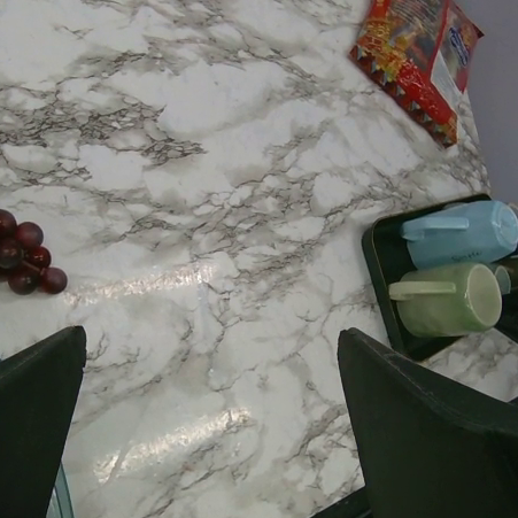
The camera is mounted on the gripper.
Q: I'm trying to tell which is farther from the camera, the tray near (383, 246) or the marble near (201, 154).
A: The tray, it's more distant.
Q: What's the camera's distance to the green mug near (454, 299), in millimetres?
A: Roughly 498 mm from the viewpoint.
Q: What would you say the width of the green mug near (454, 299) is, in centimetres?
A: About 8 cm, judging by the image.
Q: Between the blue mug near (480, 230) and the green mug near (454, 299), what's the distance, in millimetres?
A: Approximately 90 mm.
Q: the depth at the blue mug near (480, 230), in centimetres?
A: 52 cm or so.
